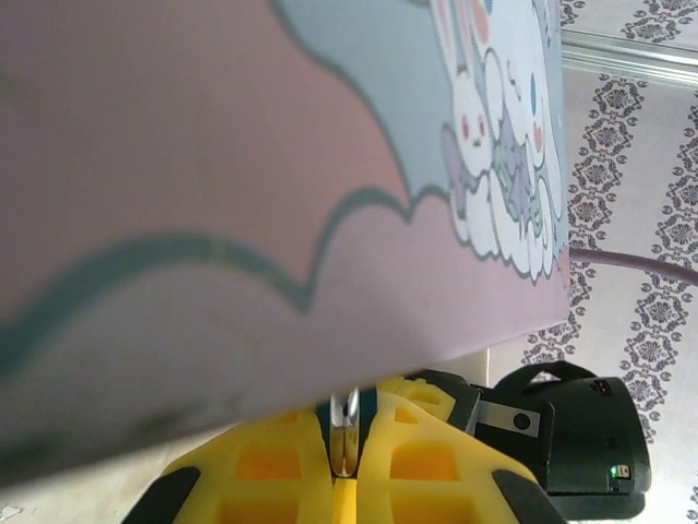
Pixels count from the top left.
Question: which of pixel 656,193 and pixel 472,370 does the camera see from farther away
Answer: pixel 656,193

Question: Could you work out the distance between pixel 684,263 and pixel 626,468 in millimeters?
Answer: 579 millimetres

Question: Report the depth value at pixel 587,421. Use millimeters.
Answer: 205 millimetres

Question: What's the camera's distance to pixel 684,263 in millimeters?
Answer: 627 millimetres

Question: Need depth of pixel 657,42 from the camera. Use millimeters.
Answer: 619 millimetres

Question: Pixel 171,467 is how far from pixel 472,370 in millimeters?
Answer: 145 millimetres

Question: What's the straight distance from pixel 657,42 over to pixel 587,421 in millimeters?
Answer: 669 millimetres

